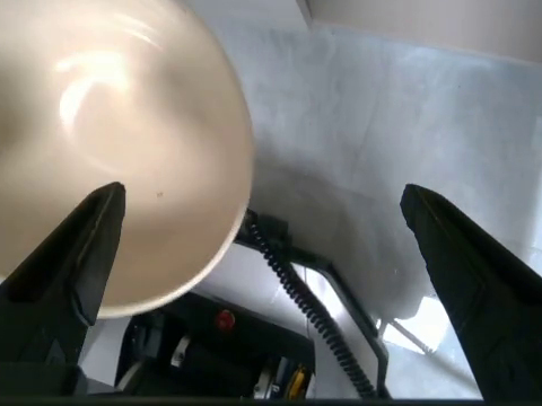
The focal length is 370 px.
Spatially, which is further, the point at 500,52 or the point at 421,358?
the point at 421,358

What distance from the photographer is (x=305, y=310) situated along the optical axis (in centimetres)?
49.0

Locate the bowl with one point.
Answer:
(72, 147)

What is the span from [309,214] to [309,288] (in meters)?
0.238

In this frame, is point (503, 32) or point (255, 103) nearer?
point (503, 32)

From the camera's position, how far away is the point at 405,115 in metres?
0.641

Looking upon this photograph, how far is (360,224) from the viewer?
2.269 feet

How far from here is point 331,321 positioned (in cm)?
49.4

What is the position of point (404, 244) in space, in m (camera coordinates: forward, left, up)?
(0.676, -0.235, -0.073)

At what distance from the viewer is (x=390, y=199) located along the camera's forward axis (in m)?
0.670

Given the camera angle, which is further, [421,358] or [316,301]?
[421,358]

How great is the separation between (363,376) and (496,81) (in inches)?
19.14

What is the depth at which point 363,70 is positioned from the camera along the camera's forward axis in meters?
0.645

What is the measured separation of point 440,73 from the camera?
24.30 inches

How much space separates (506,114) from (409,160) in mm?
153

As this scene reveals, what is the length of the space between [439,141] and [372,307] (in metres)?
0.320

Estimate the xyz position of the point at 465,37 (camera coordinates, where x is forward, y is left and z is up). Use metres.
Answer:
(0.493, -0.248, 0.212)

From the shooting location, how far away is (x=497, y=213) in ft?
2.068
